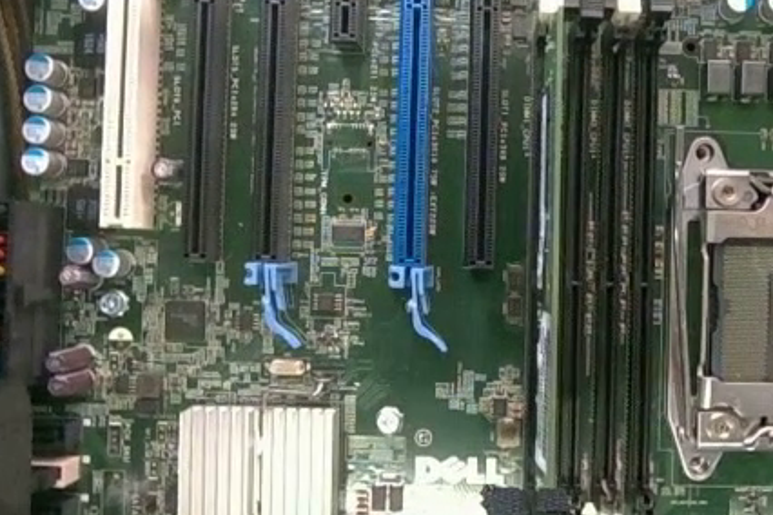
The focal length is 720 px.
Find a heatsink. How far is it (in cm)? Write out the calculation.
Location: (260, 476)
Opposite edges: (178, 484), (338, 484)
Apparent span = 338 - 178 = 160 px
Actual span: about 4.5 cm
Depth = focal length * actual span / apparent span = 720 * 4.5 / 160 = 20.2 cm
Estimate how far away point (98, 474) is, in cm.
21.0
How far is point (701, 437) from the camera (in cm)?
21.2
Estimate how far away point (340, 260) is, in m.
0.214
